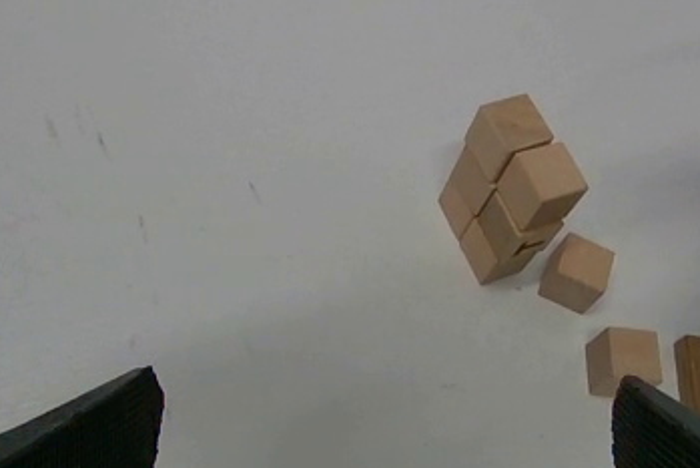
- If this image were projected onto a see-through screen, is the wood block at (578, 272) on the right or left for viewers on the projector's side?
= right
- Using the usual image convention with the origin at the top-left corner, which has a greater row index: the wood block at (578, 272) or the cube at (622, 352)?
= the cube
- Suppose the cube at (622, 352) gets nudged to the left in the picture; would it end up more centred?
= yes
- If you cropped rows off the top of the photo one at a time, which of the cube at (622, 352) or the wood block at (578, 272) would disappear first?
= the wood block
